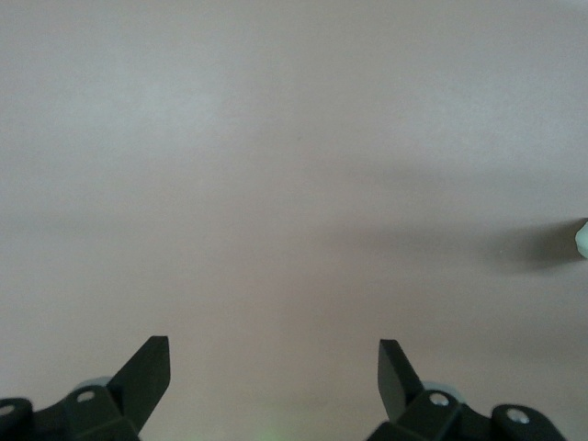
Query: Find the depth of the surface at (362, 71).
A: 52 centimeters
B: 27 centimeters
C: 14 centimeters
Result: A
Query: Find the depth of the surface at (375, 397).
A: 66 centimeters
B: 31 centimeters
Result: A
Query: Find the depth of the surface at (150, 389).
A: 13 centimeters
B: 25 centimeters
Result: A
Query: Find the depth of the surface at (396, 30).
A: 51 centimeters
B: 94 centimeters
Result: A
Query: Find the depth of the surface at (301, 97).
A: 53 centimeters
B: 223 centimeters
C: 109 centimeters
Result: A
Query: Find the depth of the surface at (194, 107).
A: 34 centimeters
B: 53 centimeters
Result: B
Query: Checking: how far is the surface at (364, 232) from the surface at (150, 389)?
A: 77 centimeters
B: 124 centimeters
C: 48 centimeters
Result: C
